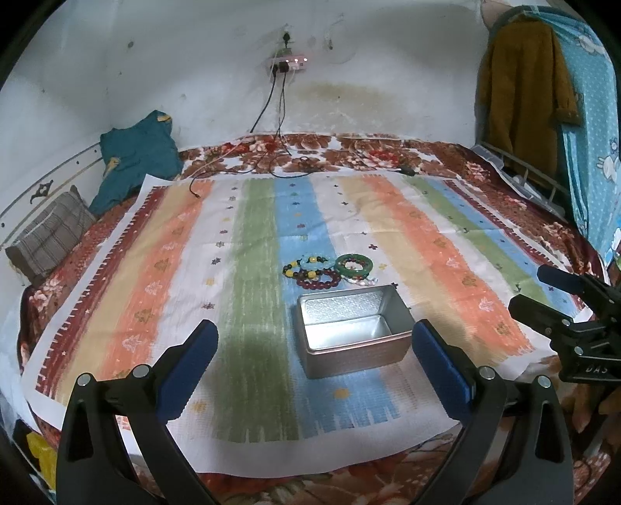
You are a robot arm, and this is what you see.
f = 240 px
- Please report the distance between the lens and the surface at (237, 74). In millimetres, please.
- 826mm.
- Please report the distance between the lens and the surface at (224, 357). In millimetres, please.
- 292mm.
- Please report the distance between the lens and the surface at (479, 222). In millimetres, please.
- 649mm.
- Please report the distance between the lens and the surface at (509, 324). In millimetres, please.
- 332mm.
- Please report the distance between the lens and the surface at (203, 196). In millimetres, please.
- 689mm.
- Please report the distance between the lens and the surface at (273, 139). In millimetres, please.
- 1029mm.
